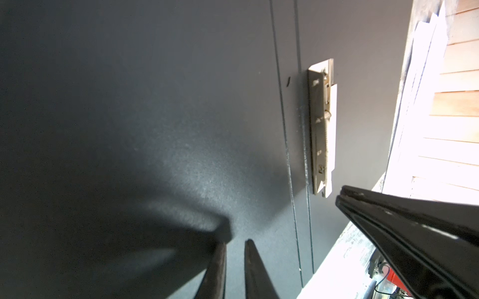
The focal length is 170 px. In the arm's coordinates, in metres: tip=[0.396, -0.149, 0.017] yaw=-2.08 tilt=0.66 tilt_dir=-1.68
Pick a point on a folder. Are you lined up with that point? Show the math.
Folder: pixel (155, 104)
Going straight down, the gripper lands at: (228, 244)
Gap right in the picture ~ -0.033 m
Gap up in the picture ~ 0.073 m
Picture right, in the arm's axes = (cos(yaw), sin(yaw)) = (cos(-2.08), sin(-2.08)) = (-0.487, -0.873)
Picture up, in the arm's axes = (-sin(yaw), cos(yaw)) = (0.873, -0.487)
Move = gap right * picture right + gap up * picture up = -0.033 * (-0.487, -0.873) + 0.073 * (0.873, -0.487) = (0.080, -0.007) m
New position = tip + move = (0.396, -0.149) + (0.080, -0.007) = (0.476, -0.156) m
Length of the move = sqrt(0.080**2 + (-0.007)**2) = 0.080 m
Lined up (within 0.02 m)? 0.080 >= 0.02, so no
